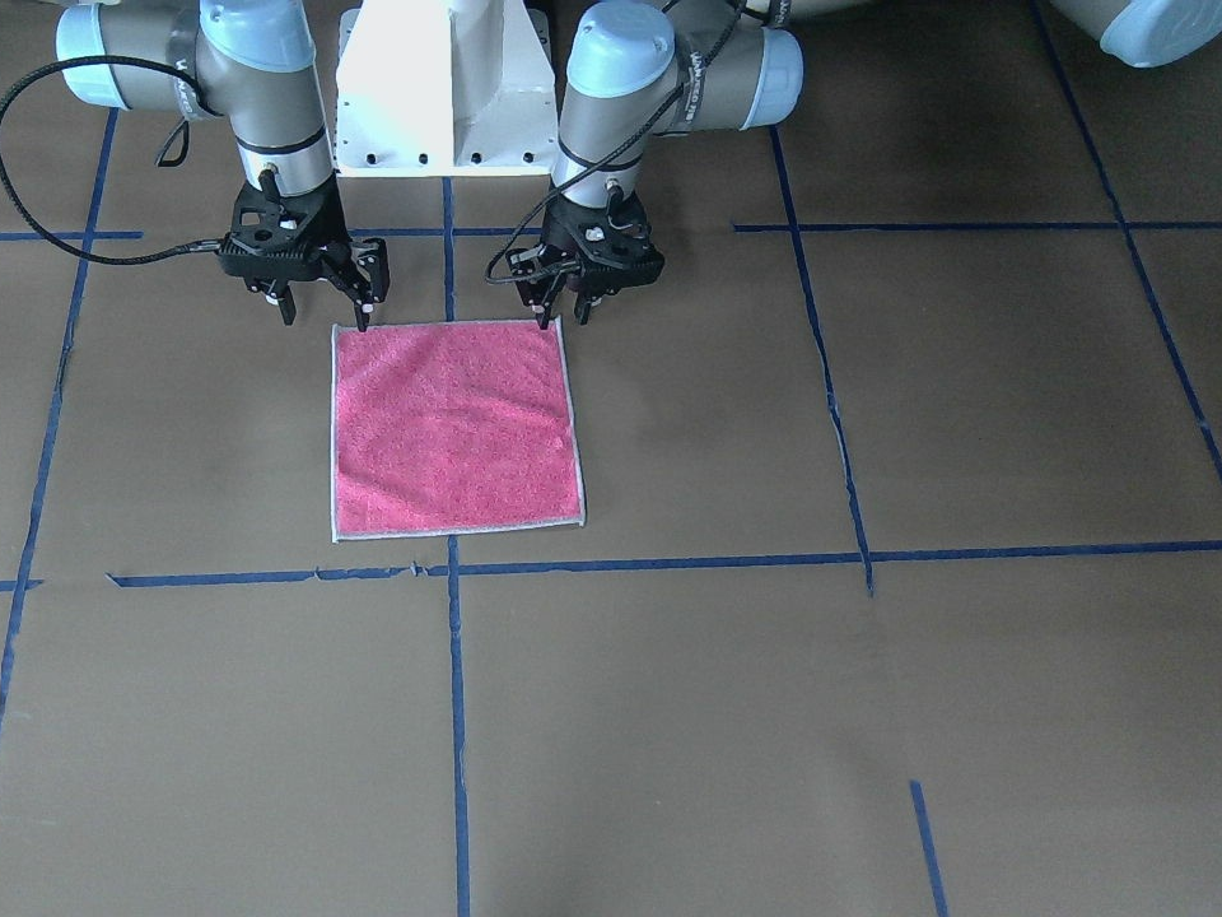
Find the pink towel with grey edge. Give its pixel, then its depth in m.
(441, 427), 0.888 m
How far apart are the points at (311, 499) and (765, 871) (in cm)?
52.5
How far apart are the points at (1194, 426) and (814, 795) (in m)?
0.591
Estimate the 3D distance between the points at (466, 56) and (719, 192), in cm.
32.8
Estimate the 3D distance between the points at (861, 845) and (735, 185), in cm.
72.2
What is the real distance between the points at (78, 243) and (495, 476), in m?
0.533
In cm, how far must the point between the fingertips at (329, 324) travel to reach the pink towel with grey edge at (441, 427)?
15.8
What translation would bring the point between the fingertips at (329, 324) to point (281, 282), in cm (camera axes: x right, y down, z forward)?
-3.2, -3.0, -6.3
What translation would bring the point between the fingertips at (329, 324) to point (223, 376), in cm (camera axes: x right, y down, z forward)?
-11.2, 5.2, 1.1
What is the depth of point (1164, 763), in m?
0.785
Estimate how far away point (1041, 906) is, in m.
0.737
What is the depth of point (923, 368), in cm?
95.4
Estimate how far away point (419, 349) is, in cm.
92.2
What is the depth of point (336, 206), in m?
0.775
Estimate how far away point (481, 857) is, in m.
0.733
